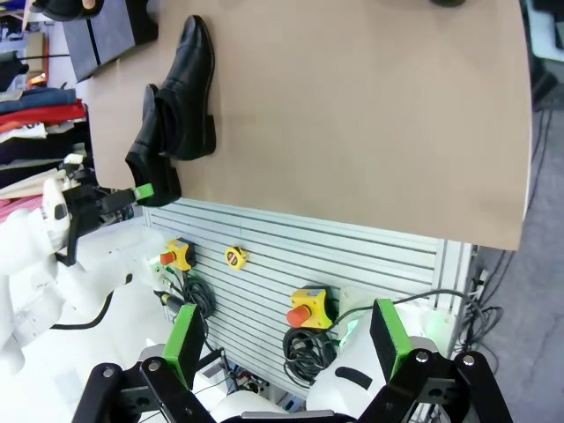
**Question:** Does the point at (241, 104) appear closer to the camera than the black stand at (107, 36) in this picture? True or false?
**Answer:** True

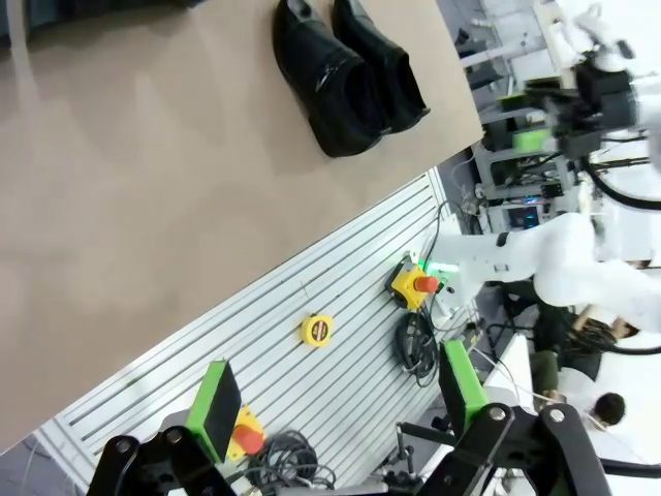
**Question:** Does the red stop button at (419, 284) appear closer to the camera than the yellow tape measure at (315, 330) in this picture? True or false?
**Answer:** False

